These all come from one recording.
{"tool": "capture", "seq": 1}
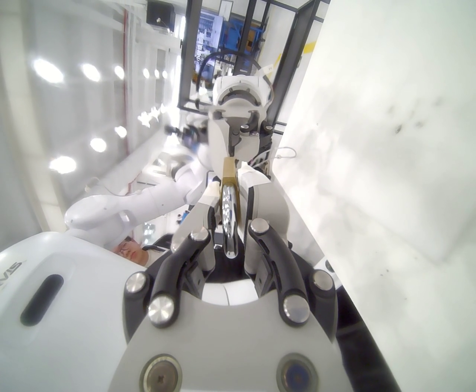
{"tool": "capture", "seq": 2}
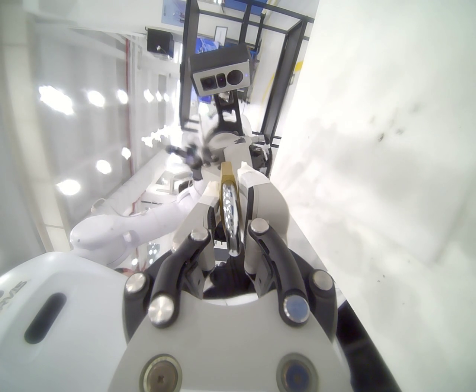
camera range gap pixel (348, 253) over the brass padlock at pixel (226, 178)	130 millimetres.
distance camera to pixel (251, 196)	106 millimetres.
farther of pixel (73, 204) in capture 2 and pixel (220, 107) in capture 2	Pixel (73, 204) in capture 2.
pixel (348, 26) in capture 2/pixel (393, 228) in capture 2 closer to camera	Pixel (393, 228) in capture 2.
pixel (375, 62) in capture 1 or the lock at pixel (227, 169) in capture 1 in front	The lock at pixel (227, 169) in capture 1.
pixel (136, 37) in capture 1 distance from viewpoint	3907 millimetres.
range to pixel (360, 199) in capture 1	248 millimetres.
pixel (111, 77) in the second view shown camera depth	3881 millimetres.
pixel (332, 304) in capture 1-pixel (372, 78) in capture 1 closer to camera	Pixel (332, 304) in capture 1.
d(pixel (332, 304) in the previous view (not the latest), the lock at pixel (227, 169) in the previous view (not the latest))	91 millimetres.
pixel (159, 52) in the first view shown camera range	4433 millimetres.
